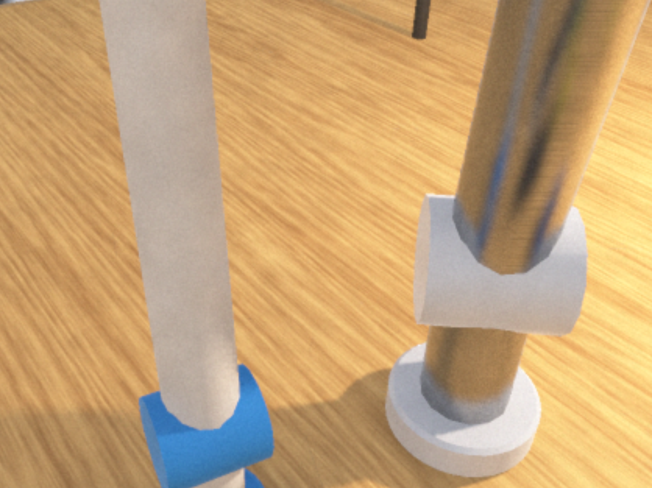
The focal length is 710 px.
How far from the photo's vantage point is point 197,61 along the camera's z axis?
32.9 cm

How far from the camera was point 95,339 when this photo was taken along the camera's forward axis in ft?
2.266

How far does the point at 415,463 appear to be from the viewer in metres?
0.598

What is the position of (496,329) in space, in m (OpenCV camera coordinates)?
(0.124, 0.062, 0.527)

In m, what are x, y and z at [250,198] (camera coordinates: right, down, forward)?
(-0.097, -0.057, 0.902)

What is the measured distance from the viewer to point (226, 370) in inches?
16.64

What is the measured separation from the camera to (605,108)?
1.331 ft

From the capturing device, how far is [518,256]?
47.7 cm

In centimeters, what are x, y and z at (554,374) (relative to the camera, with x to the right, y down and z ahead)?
(21.4, 12.3, 68.6)

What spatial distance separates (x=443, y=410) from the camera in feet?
1.940

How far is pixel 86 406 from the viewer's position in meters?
0.625

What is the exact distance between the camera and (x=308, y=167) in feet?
3.185
